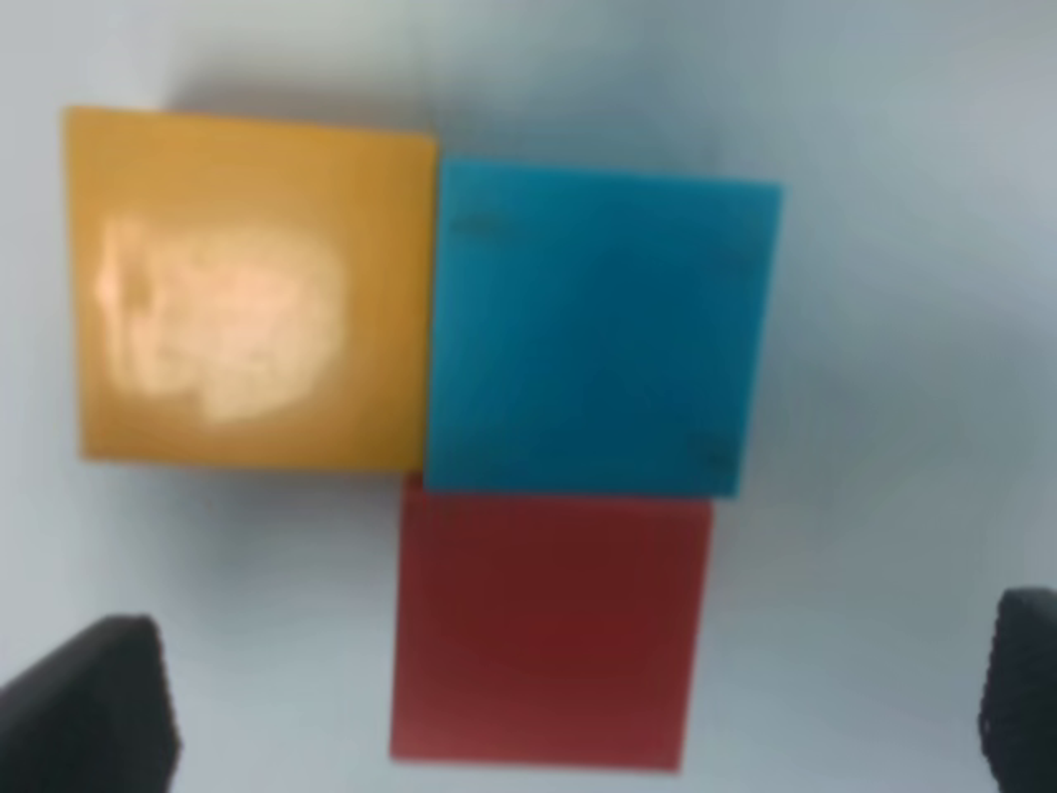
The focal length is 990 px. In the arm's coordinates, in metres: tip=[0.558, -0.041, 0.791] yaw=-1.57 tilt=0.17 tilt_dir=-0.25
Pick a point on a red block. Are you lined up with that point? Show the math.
Red block: at (545, 628)
Where the gripper would land: (554, 604)
Gap right in the image ≈ -0.001 m
Gap up in the image ≈ -0.003 m
Image right, in the arm's axes = (cos(yaw), sin(yaw)) = (cos(-1.57), sin(-1.57)) = (0.001, -1.000)
Image up, in the arm's axes = (-sin(yaw), cos(yaw)) = (1.000, 0.001)
Move = gap right * image right + gap up * image up = -0.001 * (0.001, -1.000) + (-0.003) * (1.000, 0.001) = (-0.003, 0.001) m
Target = tip + move = (0.558, -0.041) + (-0.003, 0.001) = (0.555, -0.040) m
Length of the move = sqrt((-0.003)^2 + 0.001^2) = 0.003 m
Lined up (within 0.02 m)? 0.003 < 0.02, so yes
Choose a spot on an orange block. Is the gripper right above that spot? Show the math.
Orange block: at (250, 289)
Where the gripper would land: (554, 604)
Gap right in the image ≈ -0.037 m
Gap up in the image ≈ 0.044 m
Image right, in the arm's axes = (cos(yaw), sin(yaw)) = (cos(-1.57), sin(-1.57)) = (0.001, -1.000)
Image up, in the arm's axes = (-sin(yaw), cos(yaw)) = (1.000, 0.001)
Move = gap right * image right + gap up * image up = -0.037 * (0.001, -1.000) + 0.044 * (1.000, 0.001) = (0.044, 0.037) m
Target = tip + move = (0.558, -0.041) + (0.044, 0.037) = (0.602, -0.004) m
Length of the move = sqrt(0.044^2 + 0.037^2) = 0.057 m
Lined up (within 0.02 m)? 0.057 >= 0.02, so no
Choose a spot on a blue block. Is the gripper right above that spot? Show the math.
Blue block: at (595, 331)
Where the gripper would land: (554, 604)
Gap right in the image ≈ 0.004 m
Gap up in the image ≈ 0.038 m
Image right, in the arm's axes = (cos(yaw), sin(yaw)) = (cos(-1.57), sin(-1.57)) = (0.001, -1.000)
Image up, in the arm's axes = (-sin(yaw), cos(yaw)) = (1.000, 0.001)
Move = gap right * image right + gap up * image up = 0.004 * (0.001, -1.000) + 0.038 * (1.000, 0.001) = (0.038, -0.004) m
Target = tip + move = (0.558, -0.041) + (0.038, -0.004) = (0.596, -0.045) m
Length of the move = sqrt(0.038^2 + (-0.004)^2) = 0.038 m
Lined up (within 0.02 m)? 0.038 >= 0.02, so no
